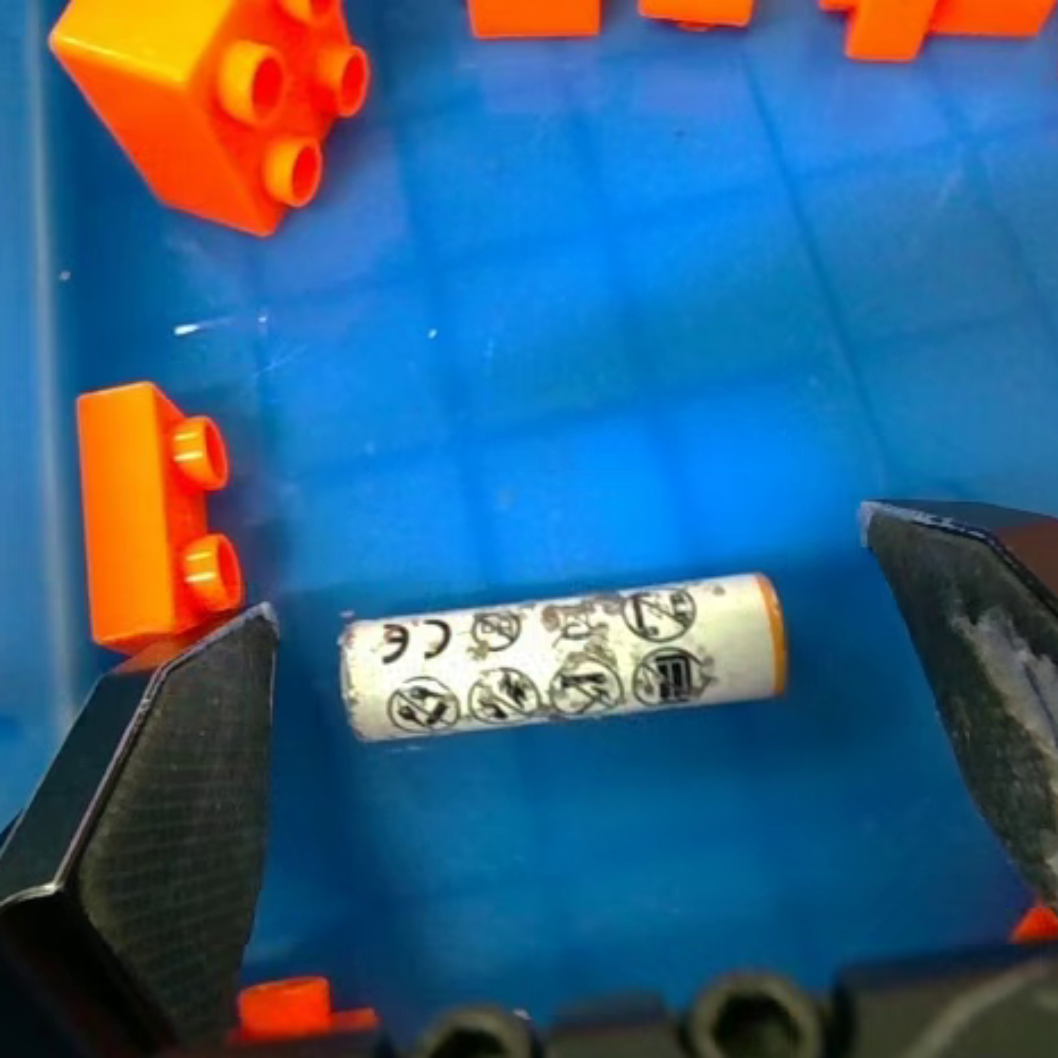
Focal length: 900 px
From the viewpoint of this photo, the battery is 3.7 in away.
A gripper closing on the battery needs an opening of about 0.5 in.
